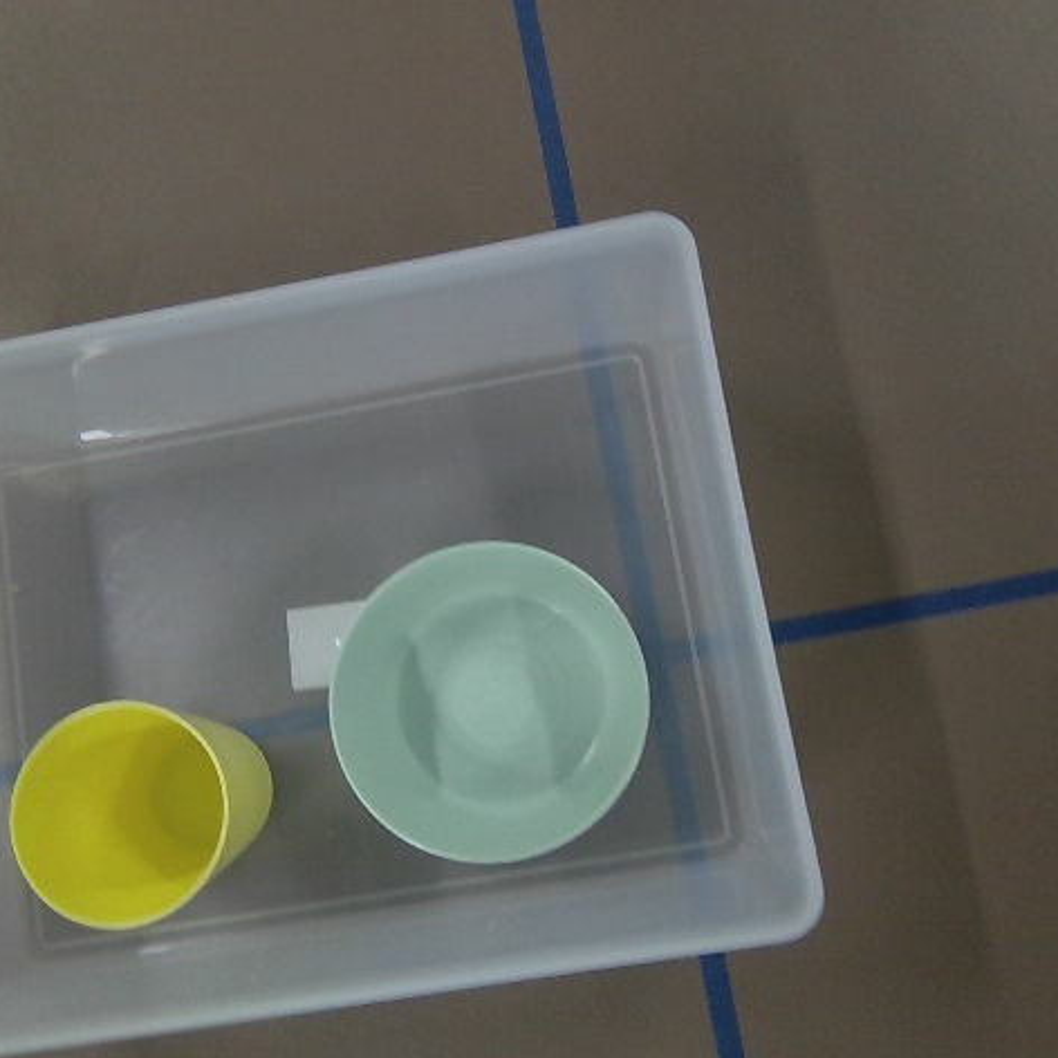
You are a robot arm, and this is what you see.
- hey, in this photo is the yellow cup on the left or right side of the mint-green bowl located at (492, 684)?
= left
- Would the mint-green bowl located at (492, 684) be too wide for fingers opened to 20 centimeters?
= No.
